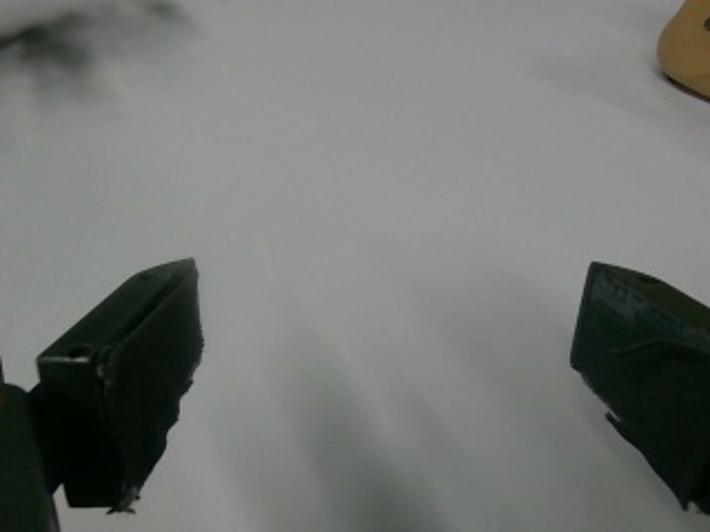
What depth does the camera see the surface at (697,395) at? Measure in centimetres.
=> 7.0 cm.
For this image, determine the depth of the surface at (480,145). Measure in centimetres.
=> 22.4 cm.
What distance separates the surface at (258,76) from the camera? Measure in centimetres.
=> 29.3 cm.
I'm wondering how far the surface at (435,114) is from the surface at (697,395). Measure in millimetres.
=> 198 mm.
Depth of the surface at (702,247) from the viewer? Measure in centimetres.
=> 17.3 cm.
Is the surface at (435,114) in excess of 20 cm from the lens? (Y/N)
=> Y.
